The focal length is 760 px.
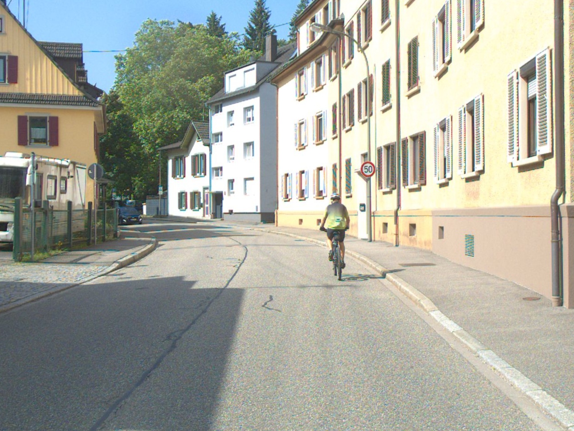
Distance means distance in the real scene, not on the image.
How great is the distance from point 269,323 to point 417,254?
40.3 ft

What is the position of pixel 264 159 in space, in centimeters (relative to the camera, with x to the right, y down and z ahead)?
(-177, -434, 6122)

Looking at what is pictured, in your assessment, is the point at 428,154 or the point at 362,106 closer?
the point at 428,154

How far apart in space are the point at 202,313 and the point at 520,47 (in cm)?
691

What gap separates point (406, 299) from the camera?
1298cm

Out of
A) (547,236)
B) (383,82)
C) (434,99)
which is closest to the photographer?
(547,236)

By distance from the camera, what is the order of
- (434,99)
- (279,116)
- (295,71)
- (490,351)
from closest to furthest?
(490,351), (434,99), (295,71), (279,116)

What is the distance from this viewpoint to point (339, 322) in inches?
406

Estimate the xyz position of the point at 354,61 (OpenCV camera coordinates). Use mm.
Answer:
(2948, -6391, 32892)

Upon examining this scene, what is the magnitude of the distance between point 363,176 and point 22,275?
14149mm

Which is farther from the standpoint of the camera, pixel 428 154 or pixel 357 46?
pixel 357 46

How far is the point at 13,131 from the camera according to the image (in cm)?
3512

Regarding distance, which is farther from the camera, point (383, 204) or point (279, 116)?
point (279, 116)

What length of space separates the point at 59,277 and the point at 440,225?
32.8 feet

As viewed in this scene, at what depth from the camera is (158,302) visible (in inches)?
504

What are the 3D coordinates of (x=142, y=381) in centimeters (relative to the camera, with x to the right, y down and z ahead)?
(-128, 140, 676)

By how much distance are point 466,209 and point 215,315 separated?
8539 mm

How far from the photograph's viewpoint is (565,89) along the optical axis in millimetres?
10744

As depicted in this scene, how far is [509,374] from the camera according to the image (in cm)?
696

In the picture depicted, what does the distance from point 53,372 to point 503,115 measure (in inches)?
386

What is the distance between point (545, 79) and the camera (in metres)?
11.4

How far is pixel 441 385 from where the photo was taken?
6728mm

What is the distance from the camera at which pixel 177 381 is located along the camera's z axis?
6.88 metres
